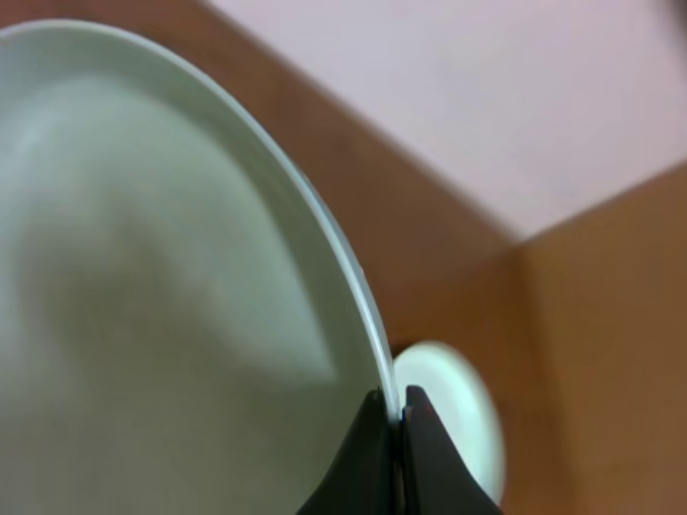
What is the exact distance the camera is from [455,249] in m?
0.702

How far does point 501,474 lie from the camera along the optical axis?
53.2 centimetres

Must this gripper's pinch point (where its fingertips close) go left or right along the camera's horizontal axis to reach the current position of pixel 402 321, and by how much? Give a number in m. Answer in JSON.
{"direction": "right", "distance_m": 0.062}

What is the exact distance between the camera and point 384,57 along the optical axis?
59.7 centimetres

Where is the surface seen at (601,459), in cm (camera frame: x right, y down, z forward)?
(36.7, 28.8, 62.6)

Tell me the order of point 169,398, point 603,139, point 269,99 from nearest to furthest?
point 169,398
point 269,99
point 603,139

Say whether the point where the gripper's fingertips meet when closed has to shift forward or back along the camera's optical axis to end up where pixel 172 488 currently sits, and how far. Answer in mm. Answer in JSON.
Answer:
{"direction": "forward", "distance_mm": 46}

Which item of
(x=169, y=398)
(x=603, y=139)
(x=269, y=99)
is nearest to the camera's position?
(x=169, y=398)

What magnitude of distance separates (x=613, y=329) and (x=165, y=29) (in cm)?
72.1

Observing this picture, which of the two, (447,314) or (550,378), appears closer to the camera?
(447,314)

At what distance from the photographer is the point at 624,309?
689mm

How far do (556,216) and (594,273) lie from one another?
0.488ft

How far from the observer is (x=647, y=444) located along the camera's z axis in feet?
1.935

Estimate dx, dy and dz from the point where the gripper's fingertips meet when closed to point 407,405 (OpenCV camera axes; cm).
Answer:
(0.3, -0.8, -1.2)

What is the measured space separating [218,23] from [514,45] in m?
0.364

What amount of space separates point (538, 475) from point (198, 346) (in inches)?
23.58

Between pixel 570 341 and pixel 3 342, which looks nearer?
pixel 3 342

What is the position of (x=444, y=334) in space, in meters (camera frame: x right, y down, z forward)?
(0.129, 0.097, 0.580)

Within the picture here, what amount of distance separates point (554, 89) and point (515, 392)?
433mm

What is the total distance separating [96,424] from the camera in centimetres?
14.9

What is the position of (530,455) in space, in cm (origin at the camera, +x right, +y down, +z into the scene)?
(24.7, 26.2, 59.2)

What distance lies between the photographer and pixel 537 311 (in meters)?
0.811

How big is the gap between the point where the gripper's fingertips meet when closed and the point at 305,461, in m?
0.036

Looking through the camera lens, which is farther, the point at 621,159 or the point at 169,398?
the point at 621,159

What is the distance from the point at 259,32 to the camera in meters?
0.574

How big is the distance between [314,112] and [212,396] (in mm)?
515

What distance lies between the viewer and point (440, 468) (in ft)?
0.202
